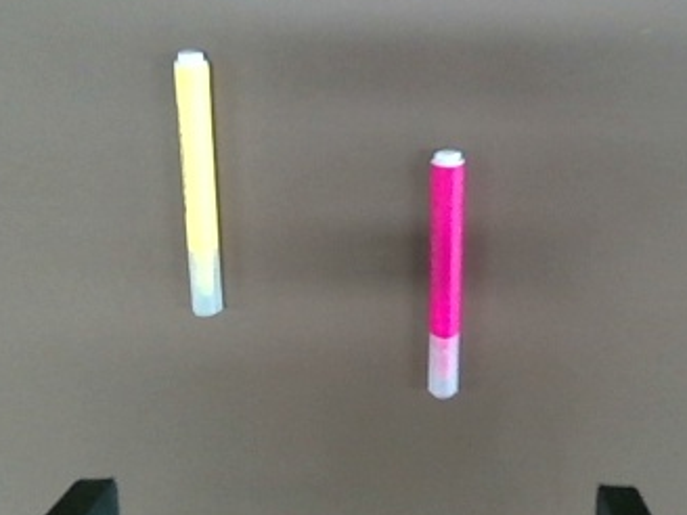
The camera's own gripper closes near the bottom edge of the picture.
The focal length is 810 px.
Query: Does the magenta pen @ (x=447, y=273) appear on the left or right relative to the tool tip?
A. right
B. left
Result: A.
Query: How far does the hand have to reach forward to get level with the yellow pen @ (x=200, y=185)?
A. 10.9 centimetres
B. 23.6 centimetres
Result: B.
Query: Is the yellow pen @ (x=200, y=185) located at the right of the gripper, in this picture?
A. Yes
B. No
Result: B.
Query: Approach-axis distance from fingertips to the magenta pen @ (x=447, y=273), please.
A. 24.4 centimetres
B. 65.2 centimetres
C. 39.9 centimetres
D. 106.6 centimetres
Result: A.
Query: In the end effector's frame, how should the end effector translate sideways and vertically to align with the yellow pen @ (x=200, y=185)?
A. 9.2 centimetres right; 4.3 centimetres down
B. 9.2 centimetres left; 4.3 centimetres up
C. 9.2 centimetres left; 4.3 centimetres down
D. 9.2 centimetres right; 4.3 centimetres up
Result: B.
